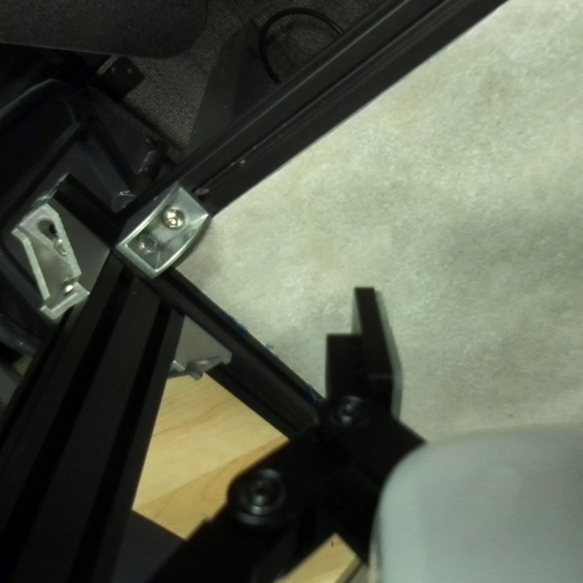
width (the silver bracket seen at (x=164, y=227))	2.3 centimetres
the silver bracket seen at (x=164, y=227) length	3.5 centimetres
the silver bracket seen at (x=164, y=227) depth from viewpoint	22.6 centimetres
